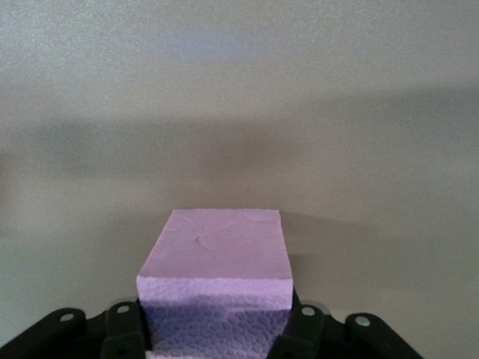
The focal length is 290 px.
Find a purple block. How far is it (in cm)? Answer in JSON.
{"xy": [215, 278], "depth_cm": 11.0}
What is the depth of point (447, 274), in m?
0.172
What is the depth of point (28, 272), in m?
0.191
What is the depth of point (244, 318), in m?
0.118
